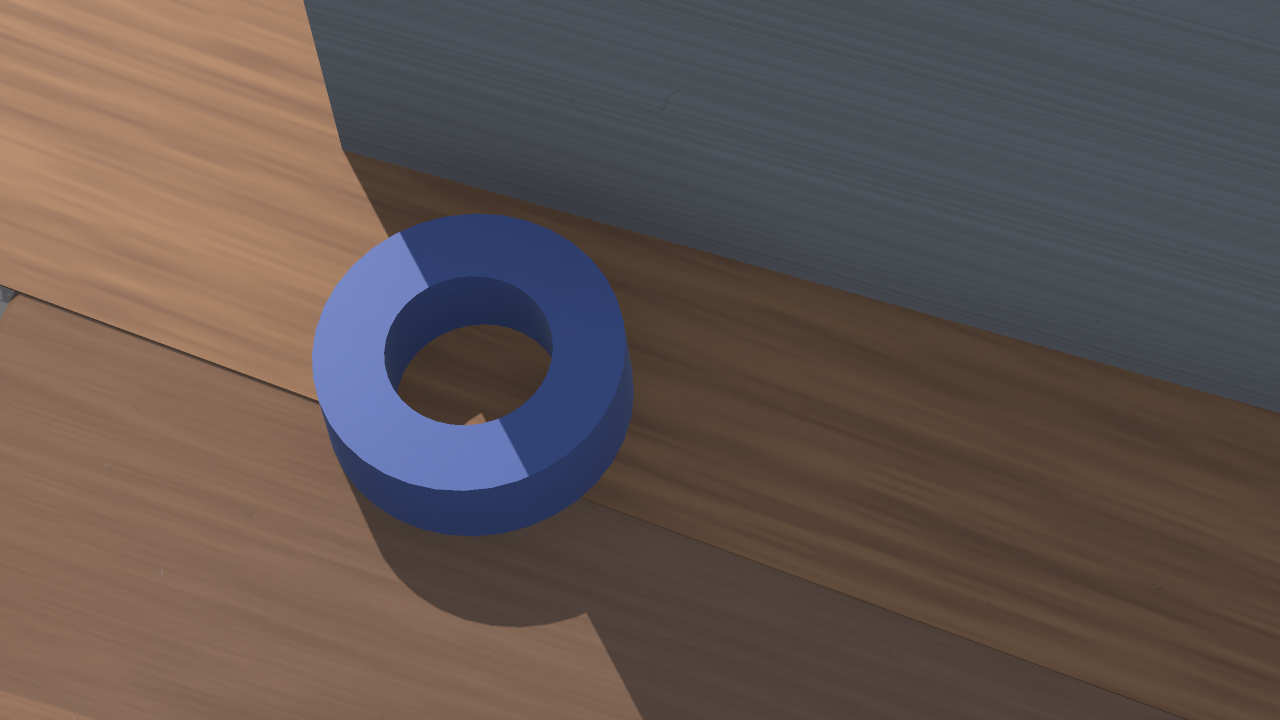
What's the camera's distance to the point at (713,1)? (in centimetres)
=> 89.1
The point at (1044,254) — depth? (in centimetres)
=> 92.7
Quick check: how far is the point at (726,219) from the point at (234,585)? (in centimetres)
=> 11.7
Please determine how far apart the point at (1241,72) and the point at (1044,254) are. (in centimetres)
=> 8.9
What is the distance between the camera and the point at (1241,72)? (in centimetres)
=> 84.8
